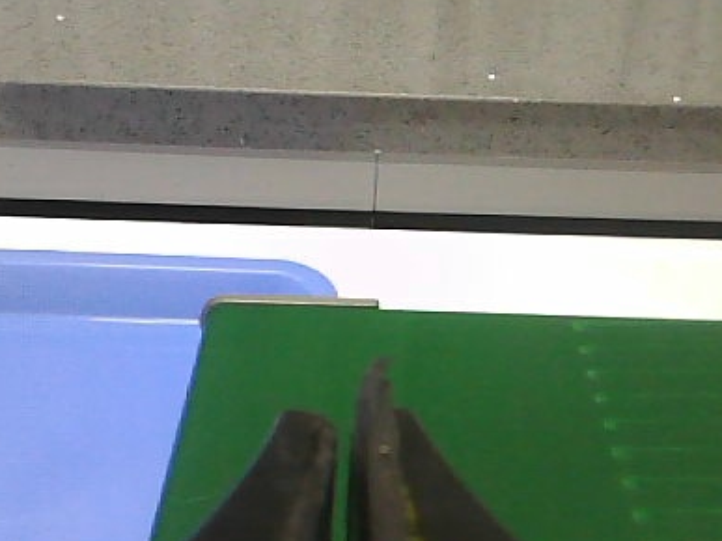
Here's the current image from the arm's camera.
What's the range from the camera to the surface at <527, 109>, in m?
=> Somewhere near 0.556 m.
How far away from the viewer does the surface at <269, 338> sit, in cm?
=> The camera is 39.8 cm from the surface at <269, 338>.
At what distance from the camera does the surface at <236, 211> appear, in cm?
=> Roughly 61.6 cm from the viewpoint.
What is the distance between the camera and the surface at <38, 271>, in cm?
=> It's roughly 50.7 cm from the lens.
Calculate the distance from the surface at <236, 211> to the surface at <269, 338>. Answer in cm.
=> The distance is about 23.3 cm.
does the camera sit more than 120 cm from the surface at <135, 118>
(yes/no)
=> no
